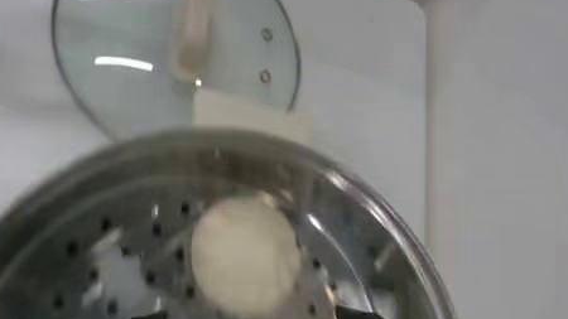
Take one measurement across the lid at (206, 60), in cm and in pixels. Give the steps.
True size ≈ 28.0 cm
Endpoints: (57, 60), (298, 60)
Size in the image = 298 − 57 = 241 px
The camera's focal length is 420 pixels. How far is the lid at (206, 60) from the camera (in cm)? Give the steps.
Depth = focal length × true size / size in the image = 420 × 28.0 / 241 = 48.8 cm
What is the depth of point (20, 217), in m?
0.189
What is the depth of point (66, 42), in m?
0.436
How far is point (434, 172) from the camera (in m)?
0.548
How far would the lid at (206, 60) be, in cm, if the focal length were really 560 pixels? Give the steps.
Depth = focal length × true size / size in the image = 560 × 28.0 / 241 = 65.1 cm
